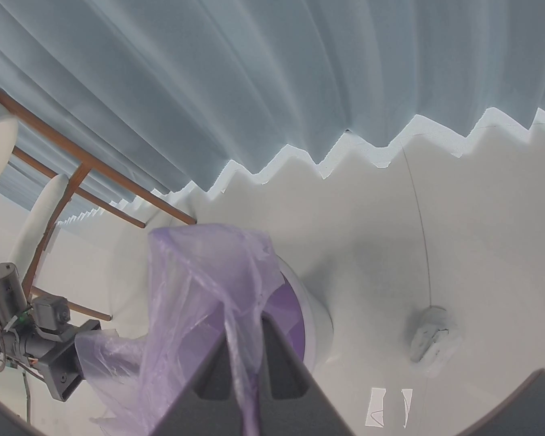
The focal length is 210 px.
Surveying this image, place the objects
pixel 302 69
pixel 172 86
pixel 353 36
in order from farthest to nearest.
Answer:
pixel 172 86 → pixel 302 69 → pixel 353 36

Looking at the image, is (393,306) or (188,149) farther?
(188,149)

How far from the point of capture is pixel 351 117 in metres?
0.456

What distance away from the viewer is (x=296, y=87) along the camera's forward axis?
35.1cm

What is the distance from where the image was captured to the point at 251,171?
0.615 meters

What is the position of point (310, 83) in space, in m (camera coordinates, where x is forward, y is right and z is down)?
(0.360, 0.078, -0.258)

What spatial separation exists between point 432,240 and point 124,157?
3.007 ft

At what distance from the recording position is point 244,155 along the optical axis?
560 millimetres

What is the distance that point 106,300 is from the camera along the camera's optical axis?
74.0cm

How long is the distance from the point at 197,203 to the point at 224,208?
0.142 metres

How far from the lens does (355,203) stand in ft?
1.521

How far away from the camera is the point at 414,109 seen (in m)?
0.392

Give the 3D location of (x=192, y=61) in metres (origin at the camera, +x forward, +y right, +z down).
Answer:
(0.339, -0.156, -0.316)

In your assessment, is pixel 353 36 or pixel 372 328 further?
pixel 372 328

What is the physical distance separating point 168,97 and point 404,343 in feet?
2.408

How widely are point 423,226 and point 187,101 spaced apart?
24.46 inches

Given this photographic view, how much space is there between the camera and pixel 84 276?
3.082 ft

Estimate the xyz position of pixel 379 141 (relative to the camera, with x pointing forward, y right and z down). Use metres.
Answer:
(0.446, 0.253, -0.176)

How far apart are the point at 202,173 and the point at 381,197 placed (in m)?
0.510

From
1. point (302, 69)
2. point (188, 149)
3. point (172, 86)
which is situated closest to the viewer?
point (302, 69)

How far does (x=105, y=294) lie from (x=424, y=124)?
1354mm

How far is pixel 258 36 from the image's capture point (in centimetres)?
26.3

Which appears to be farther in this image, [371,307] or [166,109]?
[166,109]
